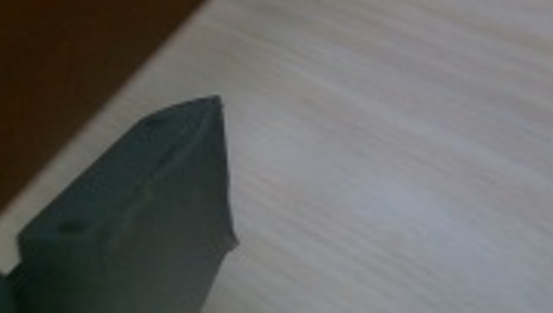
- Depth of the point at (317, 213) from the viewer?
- about 5.7 inches
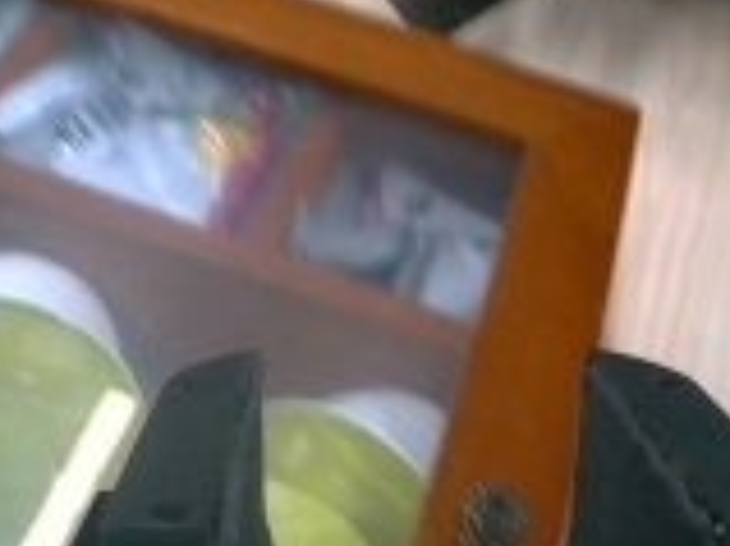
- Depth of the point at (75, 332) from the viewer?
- about 7.2 inches
